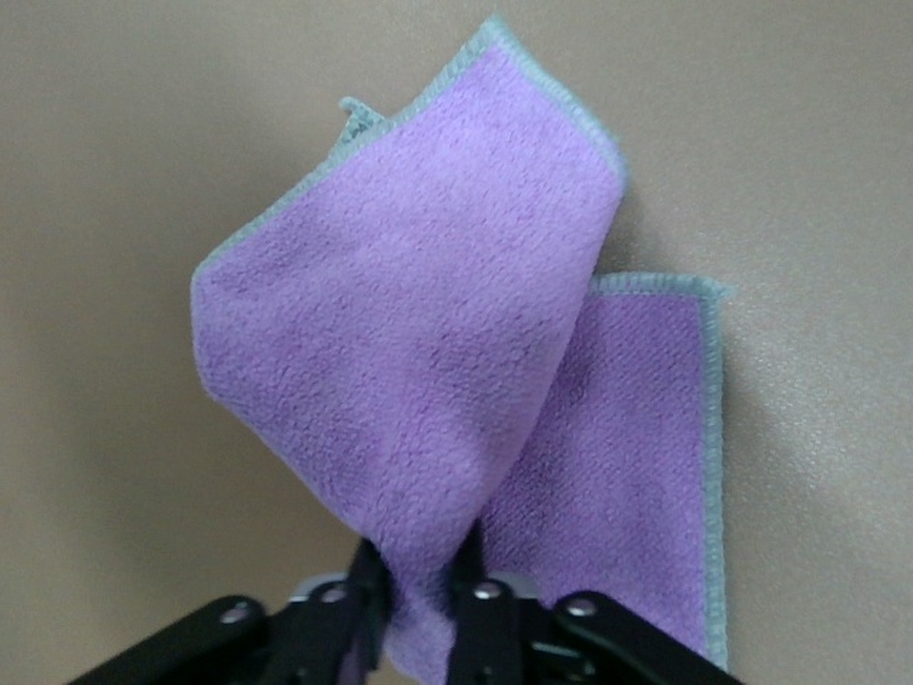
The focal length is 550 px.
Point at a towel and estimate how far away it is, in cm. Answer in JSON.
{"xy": [407, 327], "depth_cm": 13.5}
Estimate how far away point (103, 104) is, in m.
0.213
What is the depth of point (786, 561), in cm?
14.5
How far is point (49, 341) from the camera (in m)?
0.221
